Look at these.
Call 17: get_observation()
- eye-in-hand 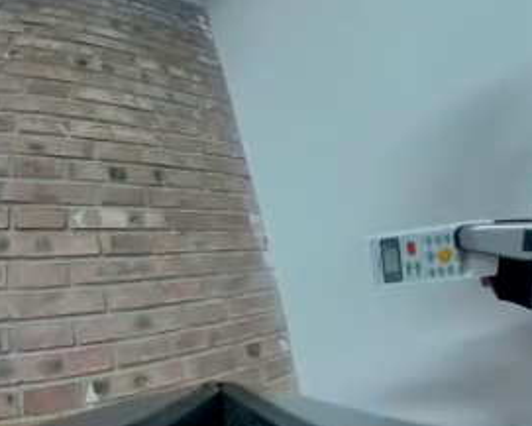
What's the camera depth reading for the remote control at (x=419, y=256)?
0.293 meters
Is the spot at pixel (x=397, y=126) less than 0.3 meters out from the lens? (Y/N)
N
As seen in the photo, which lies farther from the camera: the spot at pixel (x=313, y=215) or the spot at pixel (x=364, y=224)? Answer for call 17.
The spot at pixel (x=313, y=215)
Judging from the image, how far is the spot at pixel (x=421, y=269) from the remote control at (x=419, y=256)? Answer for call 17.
0.014 meters
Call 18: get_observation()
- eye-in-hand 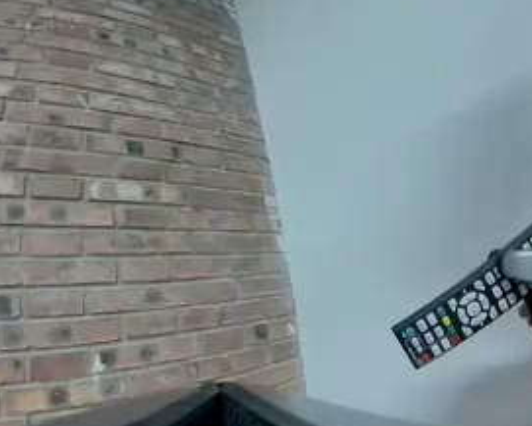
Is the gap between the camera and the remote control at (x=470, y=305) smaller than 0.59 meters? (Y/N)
Y
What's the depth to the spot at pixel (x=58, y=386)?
0.401 meters
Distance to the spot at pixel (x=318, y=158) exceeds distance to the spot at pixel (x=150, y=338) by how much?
0.263 meters
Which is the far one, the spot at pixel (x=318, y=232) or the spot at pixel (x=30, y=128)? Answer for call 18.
The spot at pixel (x=318, y=232)
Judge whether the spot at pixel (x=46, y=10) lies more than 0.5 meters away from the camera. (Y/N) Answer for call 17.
Y
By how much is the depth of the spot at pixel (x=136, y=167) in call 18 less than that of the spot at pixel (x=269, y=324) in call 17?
0.129 meters
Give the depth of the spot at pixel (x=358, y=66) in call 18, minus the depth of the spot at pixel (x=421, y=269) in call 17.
0.431 meters
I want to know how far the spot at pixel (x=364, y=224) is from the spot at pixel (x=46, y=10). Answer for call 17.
1.114 meters
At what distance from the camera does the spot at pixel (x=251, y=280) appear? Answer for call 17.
0.794 meters
